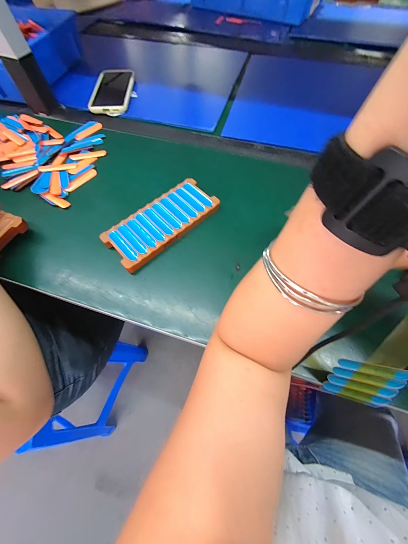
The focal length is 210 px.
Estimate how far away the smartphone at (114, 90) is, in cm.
49.2
